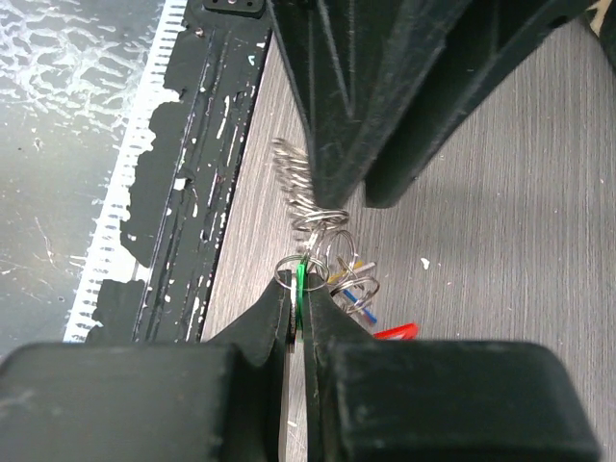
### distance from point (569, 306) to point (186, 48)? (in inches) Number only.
18.2

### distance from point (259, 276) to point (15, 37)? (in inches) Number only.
16.0

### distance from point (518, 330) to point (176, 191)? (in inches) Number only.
13.6

